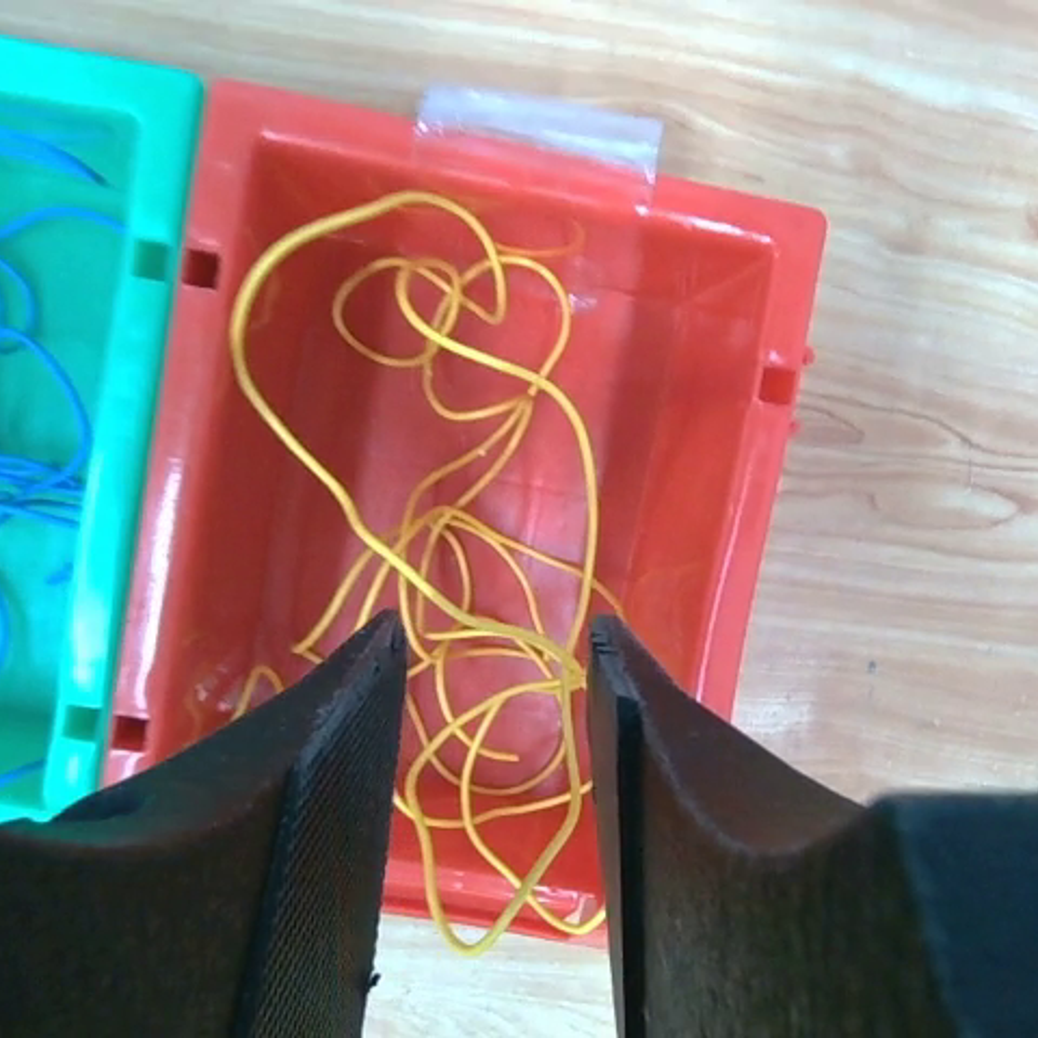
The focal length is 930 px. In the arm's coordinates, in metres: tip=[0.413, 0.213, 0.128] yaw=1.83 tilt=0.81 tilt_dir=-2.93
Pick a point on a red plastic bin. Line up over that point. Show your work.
Red plastic bin: at (688, 271)
Where the gripper would land: (492, 563)
Offset right in the picture ~ 0.045 m
Offset up in the picture ~ 0.071 m
Picture right, in the arm's axes = (cos(yaw), sin(yaw)) = (cos(1.83), sin(1.83)) = (-0.256, 0.967)
Picture up, in the arm's axes = (-sin(yaw), cos(yaw)) = (-0.967, -0.256)
Move = offset right * picture right + offset up * picture up = 0.045 * (-0.256, 0.967) + 0.071 * (-0.967, -0.256) = (-0.080, 0.025) m
Target = tip + move = (0.413, 0.213) + (-0.080, 0.025) = (0.333, 0.238) m
Length of the move = sqrt((-0.080)**2 + 0.025**2) = 0.084 m
Lined up before the move (within 0.02 m)? 0.084 >= 0.02, so no
